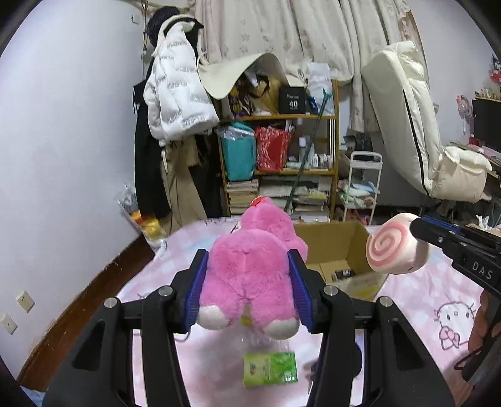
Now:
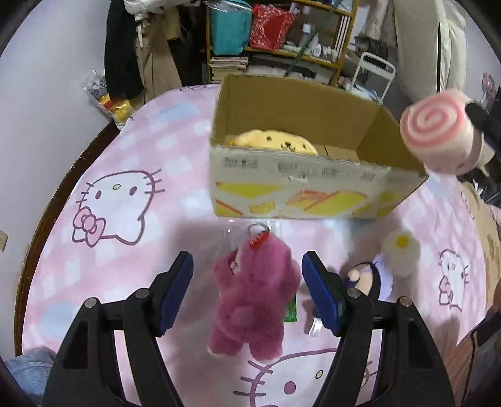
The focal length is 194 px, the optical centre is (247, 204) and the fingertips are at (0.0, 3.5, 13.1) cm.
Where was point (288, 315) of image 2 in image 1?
[290, 376]
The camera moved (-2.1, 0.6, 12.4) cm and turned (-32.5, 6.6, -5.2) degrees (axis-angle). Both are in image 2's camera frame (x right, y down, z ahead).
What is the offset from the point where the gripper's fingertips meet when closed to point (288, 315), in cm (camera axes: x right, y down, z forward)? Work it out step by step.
Same point in image 1: (290, 376)
Lens distortion: too large to triangulate
Estimated depth ≈ 15.6 cm
Right of the camera ≈ 3.7 cm
Down from the camera ≈ 10.4 cm
From the fingertips = (right, down, depth) - fingertips = (3.7, 10.4, 15.6) - (0.0, 3.5, 13.1) = (3.7, 6.9, 2.5) cm
Is that point where the fingertips would close? no
